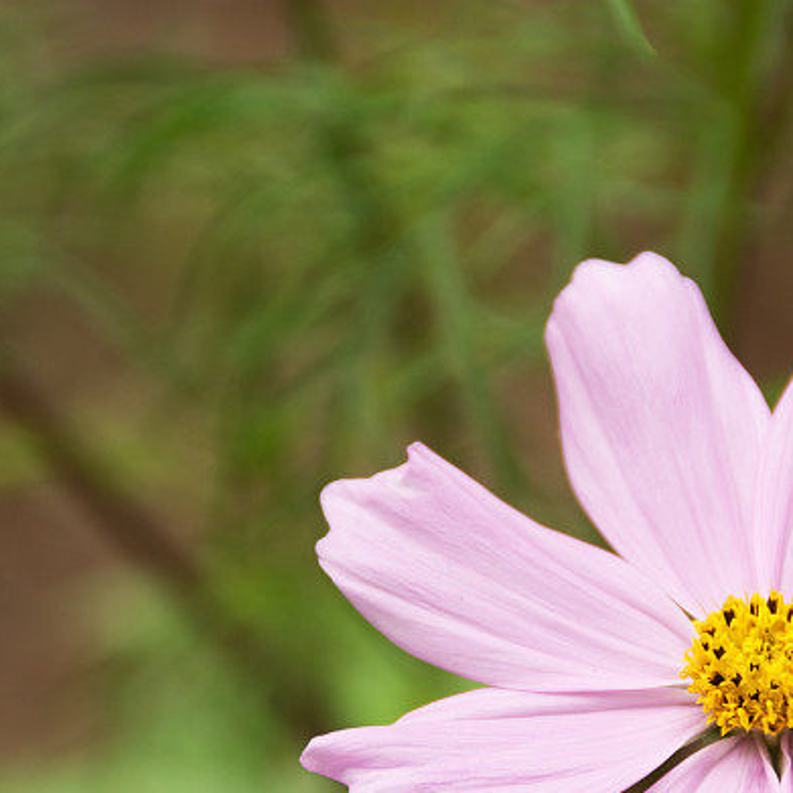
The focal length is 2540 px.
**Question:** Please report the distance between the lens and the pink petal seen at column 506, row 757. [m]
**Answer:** 0.197 m

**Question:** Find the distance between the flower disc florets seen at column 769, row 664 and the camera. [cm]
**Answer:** 20.3 cm

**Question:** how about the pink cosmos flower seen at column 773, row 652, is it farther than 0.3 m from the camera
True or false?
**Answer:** False

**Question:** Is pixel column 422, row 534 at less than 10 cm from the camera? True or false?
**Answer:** False

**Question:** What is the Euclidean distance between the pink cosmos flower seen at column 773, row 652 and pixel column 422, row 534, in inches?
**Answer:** 1.2 in

